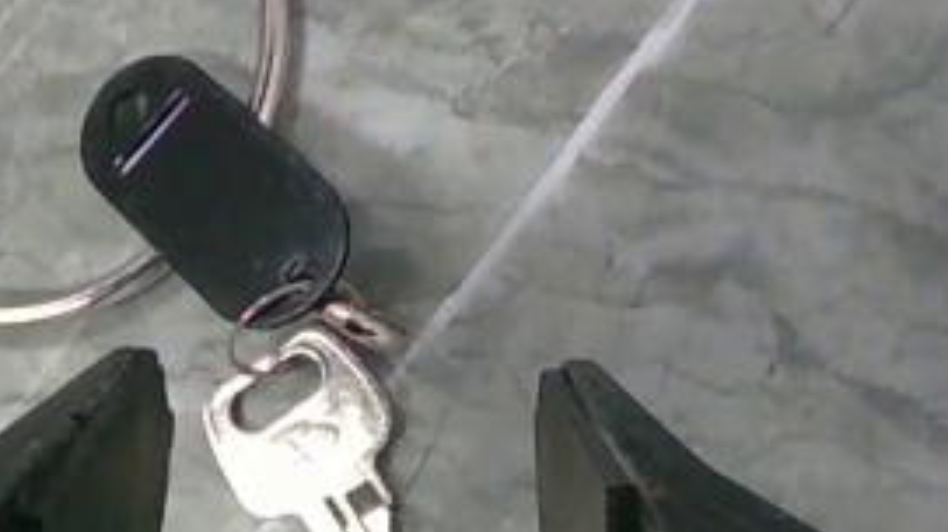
<question>Can you confirm whether the small black-headed key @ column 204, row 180 is wider than 1.9 inches?
A. Yes
B. No</question>
<answer>B</answer>
<question>Horizontally speaking, does the small black-headed key need to move left or right to be in the middle of the image?
A. left
B. right</question>
<answer>B</answer>
